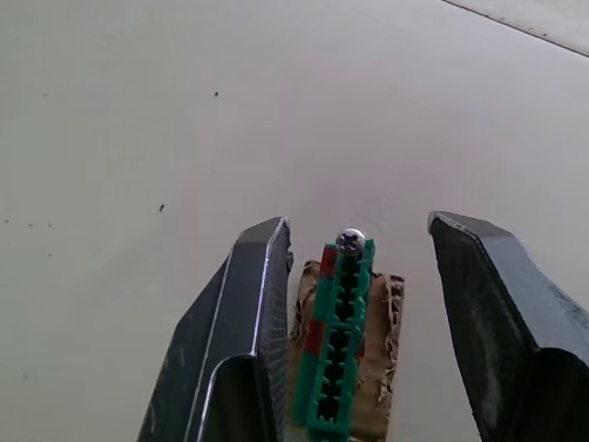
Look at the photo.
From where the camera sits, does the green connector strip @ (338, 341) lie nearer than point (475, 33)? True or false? True.
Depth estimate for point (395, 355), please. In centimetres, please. 10.2
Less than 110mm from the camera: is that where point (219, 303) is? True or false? True.
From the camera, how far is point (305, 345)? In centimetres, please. 10.0
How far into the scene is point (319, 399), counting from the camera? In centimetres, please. 9.5
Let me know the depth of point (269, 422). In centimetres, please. 6.4
